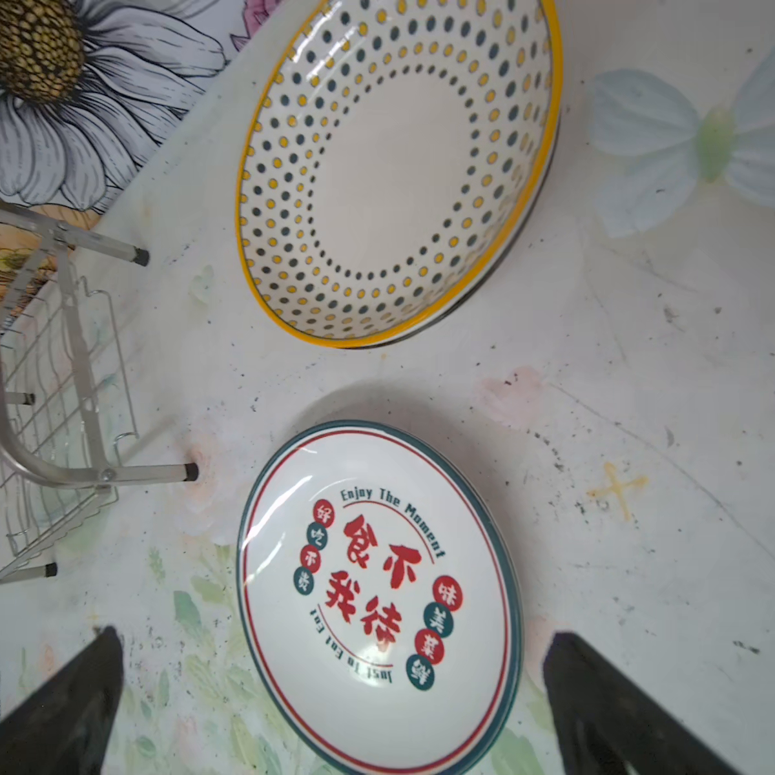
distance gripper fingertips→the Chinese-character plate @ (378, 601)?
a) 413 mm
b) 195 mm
b
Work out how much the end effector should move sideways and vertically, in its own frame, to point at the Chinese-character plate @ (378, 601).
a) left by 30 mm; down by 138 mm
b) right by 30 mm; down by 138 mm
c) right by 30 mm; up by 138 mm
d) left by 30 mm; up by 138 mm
b
